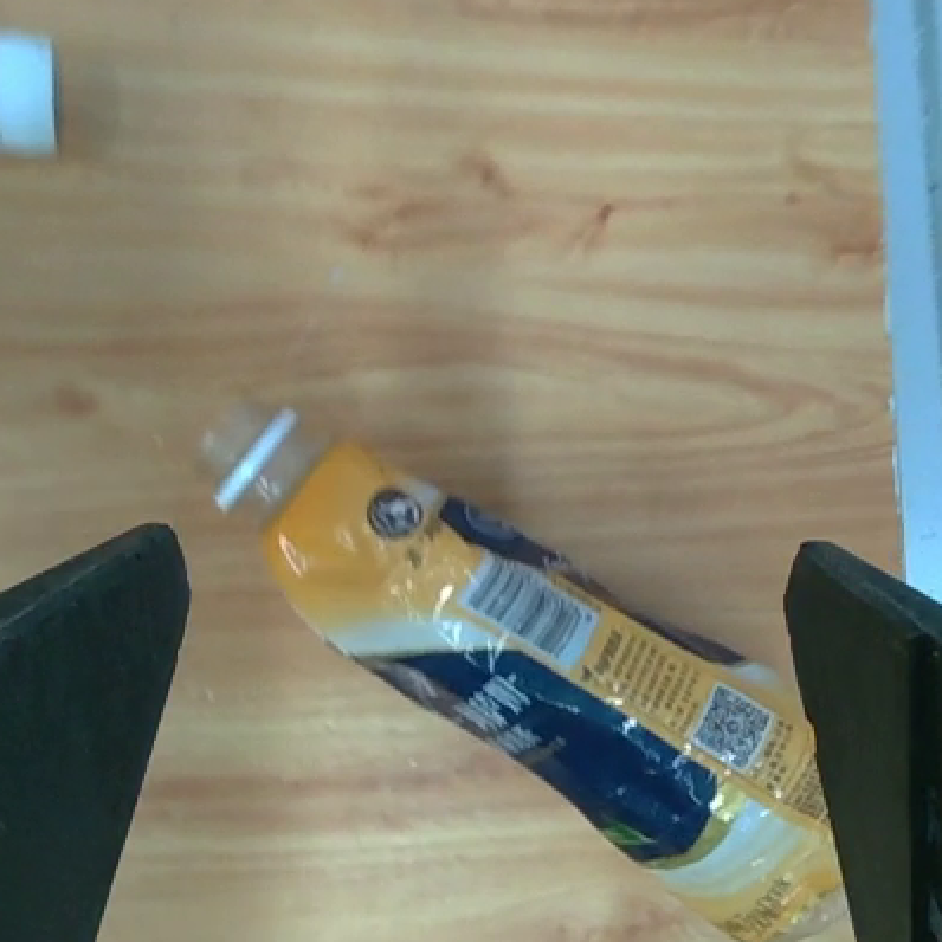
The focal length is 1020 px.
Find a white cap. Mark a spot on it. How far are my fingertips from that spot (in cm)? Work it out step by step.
Where the fingertips would meet: at (481, 555), depth ≈ 14.9 cm
White cap: at (5, 57), depth ≈ 26.3 cm
Ahead = object depth - fingertip depth = 26.3 - 14.9 = 11.4 cm
Right of the fingertips ≈ -12.9 cm
Down from the fingertips ≈ -11.6 cm
Distance = √(ahead² + right² + down²) = √(11.4² + (-12.9)² + (-11.6)²) = 20.8 cm
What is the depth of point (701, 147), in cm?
34.0
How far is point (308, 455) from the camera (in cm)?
25.9
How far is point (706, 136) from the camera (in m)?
0.341
